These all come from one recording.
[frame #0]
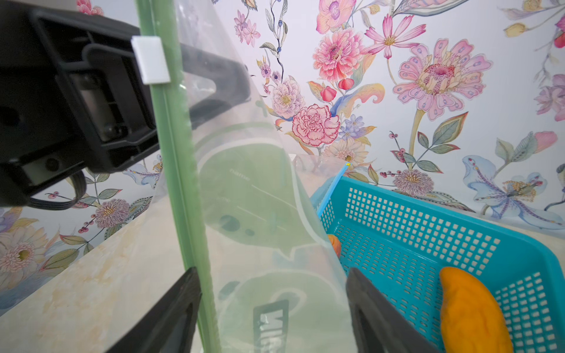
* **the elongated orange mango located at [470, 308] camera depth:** 28.1 centimeters
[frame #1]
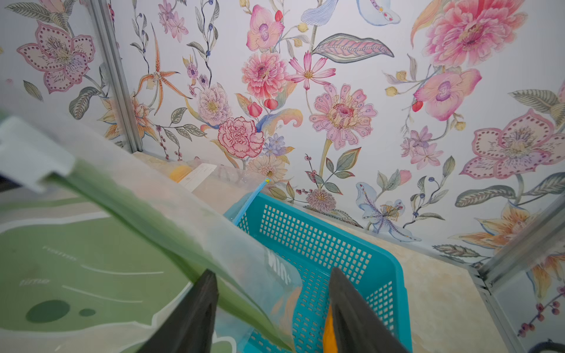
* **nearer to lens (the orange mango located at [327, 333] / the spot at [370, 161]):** the orange mango located at [327, 333]
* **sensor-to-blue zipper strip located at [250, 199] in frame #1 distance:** 45.6 centimeters
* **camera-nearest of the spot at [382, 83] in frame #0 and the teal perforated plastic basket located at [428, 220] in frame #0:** the teal perforated plastic basket located at [428, 220] in frame #0
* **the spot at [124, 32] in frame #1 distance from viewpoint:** 57.0 centimeters
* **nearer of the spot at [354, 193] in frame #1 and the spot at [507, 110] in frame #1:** the spot at [507, 110] in frame #1
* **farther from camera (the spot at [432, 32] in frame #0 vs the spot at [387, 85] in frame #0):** the spot at [387, 85] in frame #0
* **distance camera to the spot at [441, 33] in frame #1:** 36.8 centimeters
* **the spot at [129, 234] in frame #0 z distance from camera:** 56.2 centimeters
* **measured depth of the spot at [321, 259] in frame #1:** 45.5 centimeters
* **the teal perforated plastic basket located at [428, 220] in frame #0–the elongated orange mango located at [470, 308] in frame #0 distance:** 14.0 centimeters
